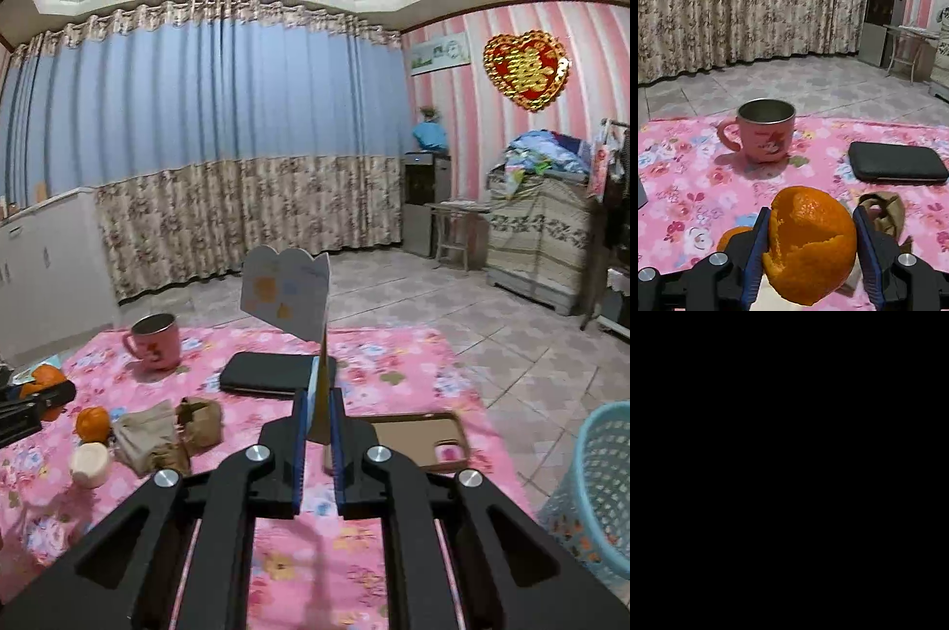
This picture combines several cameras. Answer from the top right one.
the pink mug located at (766, 131) measured width: 0.096 m
